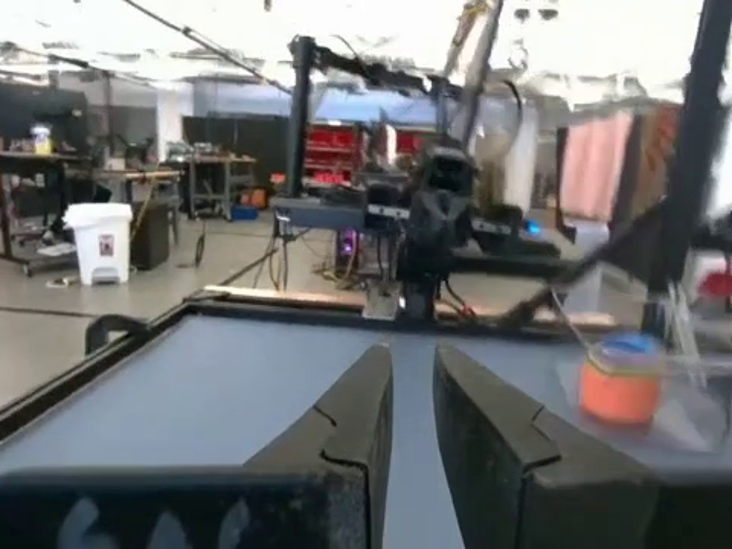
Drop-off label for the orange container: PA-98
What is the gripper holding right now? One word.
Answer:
Nothing
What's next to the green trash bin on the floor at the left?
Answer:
The bin is white, with a dark box-like object beside it.
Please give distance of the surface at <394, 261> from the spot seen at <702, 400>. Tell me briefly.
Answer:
Approximately 16.4in.
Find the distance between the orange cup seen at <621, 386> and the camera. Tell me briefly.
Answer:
Close to 18.7in.
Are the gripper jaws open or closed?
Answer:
Slightly open, small gap at the tips
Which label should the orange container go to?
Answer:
PA-98
